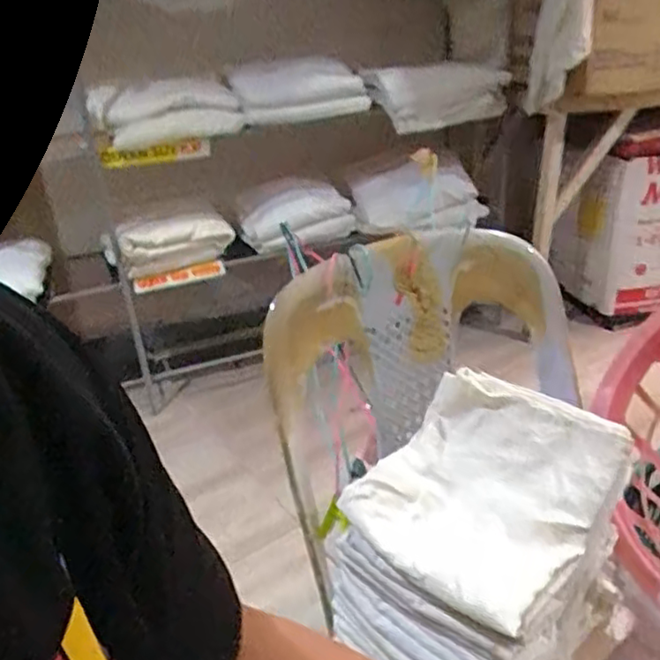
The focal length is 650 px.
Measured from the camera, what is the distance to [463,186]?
6.136ft

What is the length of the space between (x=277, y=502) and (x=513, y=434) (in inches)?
10.25

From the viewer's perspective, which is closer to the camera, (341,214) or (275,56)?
(275,56)

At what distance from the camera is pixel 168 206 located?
1.755m

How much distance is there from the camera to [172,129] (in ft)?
5.132

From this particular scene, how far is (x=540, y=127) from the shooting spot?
1789mm

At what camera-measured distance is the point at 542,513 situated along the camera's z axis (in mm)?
607

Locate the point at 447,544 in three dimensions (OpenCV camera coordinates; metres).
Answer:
(0.108, 0.197, 0.593)

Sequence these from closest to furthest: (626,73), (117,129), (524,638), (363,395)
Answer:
(524,638), (363,395), (117,129), (626,73)

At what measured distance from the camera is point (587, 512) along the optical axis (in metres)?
0.589

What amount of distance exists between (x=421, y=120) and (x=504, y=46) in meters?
0.335

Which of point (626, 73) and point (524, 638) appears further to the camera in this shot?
point (626, 73)

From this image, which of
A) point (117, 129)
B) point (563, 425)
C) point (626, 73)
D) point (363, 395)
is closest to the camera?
point (563, 425)

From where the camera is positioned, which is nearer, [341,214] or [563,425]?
[563,425]

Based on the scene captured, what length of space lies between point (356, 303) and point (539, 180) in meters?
1.414

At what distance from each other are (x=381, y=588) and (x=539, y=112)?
4.894 ft

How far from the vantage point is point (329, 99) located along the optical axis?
1.590 m

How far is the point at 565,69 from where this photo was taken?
1.597 metres

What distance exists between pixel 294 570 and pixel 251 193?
52.61 inches

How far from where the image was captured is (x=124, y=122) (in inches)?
61.29

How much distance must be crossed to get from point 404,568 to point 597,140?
1523 millimetres

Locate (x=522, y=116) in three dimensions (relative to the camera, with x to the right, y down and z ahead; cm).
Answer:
(53.6, -59.2, 179.4)

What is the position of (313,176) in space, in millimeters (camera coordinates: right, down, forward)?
(-48, -447, 1883)
